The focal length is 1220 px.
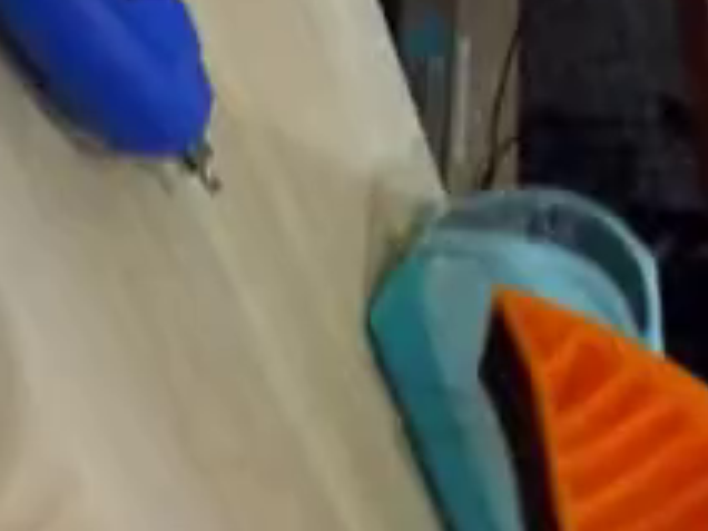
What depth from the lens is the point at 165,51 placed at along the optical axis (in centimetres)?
19.6

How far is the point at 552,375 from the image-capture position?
6.53 inches

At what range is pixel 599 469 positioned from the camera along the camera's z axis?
150 millimetres

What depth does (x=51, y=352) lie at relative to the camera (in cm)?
21.7

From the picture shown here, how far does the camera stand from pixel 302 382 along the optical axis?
0.948ft

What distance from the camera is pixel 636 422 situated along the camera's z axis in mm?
158

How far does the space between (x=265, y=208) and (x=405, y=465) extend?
0.405ft

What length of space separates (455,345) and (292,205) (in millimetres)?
86

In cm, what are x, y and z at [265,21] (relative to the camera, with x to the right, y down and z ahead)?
(-1.7, -4.6, 23.1)

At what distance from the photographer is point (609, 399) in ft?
0.531

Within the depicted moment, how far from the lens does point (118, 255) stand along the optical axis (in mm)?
222

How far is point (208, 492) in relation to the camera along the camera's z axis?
0.904 ft

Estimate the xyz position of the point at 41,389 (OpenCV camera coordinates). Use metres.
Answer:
(-0.057, 0.023, 0.218)

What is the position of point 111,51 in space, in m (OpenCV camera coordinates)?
(-0.038, -0.033, 0.188)
